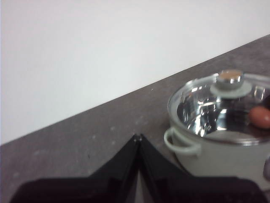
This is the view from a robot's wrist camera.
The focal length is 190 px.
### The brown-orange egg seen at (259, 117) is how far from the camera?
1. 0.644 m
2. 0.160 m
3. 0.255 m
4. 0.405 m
4.

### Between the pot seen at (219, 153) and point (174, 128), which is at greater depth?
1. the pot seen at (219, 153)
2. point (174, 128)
2.

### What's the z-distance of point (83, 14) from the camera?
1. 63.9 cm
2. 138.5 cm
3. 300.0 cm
1.

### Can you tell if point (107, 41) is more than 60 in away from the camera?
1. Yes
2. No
2.

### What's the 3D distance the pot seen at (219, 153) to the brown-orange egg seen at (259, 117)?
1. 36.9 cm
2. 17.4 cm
2.

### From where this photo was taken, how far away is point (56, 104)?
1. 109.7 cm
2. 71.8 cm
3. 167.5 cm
2.

